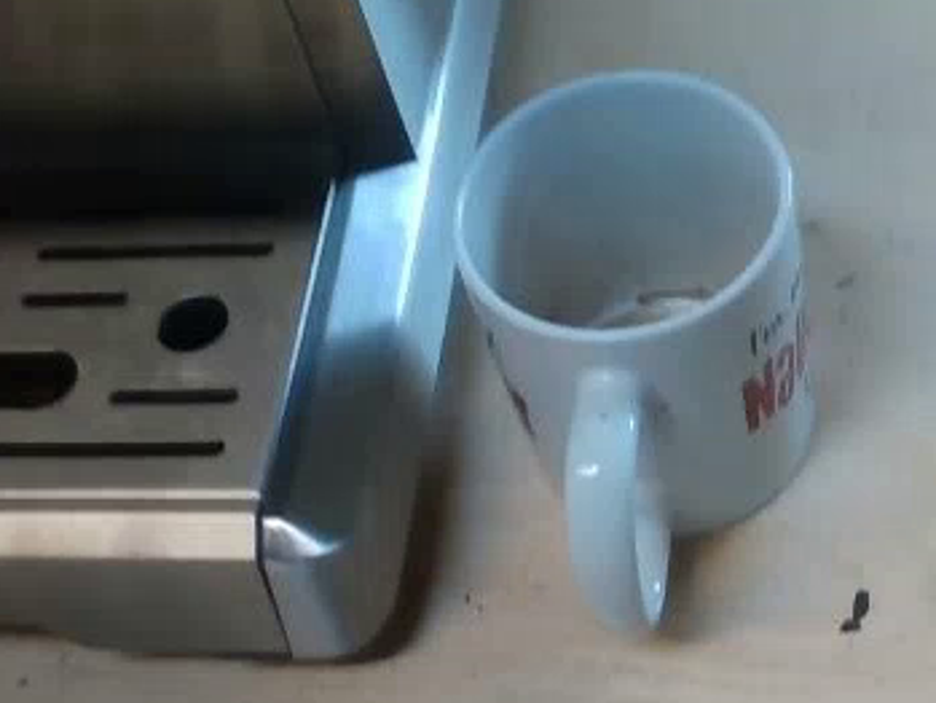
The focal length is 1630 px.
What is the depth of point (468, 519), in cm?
46.0
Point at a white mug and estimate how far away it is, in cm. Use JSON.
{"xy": [626, 207], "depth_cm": 43.3}
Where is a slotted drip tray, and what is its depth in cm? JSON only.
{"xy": [108, 355], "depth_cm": 42.8}
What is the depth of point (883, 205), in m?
0.499
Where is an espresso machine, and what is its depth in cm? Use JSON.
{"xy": [138, 138], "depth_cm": 45.5}
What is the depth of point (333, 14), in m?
0.415
